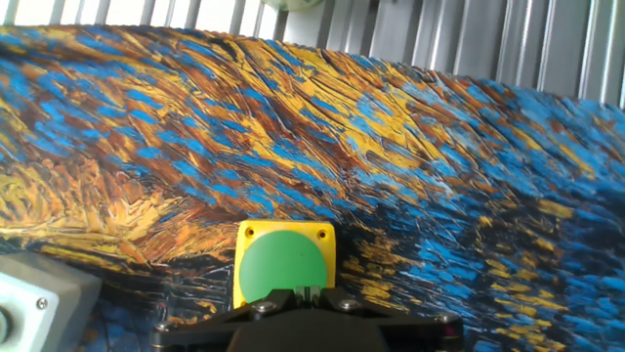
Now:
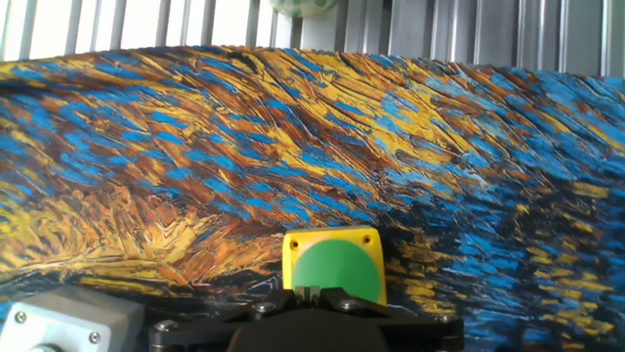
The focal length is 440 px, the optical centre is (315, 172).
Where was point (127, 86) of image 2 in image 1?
[107, 61]
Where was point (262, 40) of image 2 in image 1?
[246, 29]
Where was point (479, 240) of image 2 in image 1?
[439, 247]
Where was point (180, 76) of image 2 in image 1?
[159, 56]
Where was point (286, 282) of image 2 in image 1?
[236, 269]
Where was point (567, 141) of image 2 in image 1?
[538, 158]
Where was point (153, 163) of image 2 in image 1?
[125, 140]
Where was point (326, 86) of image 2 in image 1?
[305, 81]
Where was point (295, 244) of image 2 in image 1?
[251, 232]
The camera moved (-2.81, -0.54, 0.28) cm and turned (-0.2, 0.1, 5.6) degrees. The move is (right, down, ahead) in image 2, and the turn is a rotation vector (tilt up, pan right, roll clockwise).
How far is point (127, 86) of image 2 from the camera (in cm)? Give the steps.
Same point in image 1: (107, 61)
Lens distortion: small
With the camera's turn undone = (107, 61) rotated by (0.2, -0.1, -5.6) degrees = (96, 80)
Parallax in x = 96 - 127 = -31 px
Pixels from centre = 96 - 315 = -219 px
Depth = (focal length · move right - pixels from centre · move ahead) / parallax = (440 · (-2.81) - (-219) · 0.28) / (-31) = (-1236.4 - (-61.32)) / (-31) = -1175.08 / (-31) = 37.9 cm
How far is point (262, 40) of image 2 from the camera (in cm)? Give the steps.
Same point in image 1: (246, 29)
Lens distortion: small
With the camera's turn undone = (246, 29) rotated by (0.2, -0.1, -5.6) degrees = (231, 35)
Parallax in x = 231 - 262 = -31 px
Pixels from centre = 231 - 315 = -84 px
Depth = (focal length · move right - pixels from centre · move ahead) / parallax = (440 · (-2.81) - (-84) · 0.28) / (-31) = (-1236.4 - (-23.52)) / (-31) = -1212.88 / (-31) = 39.1 cm
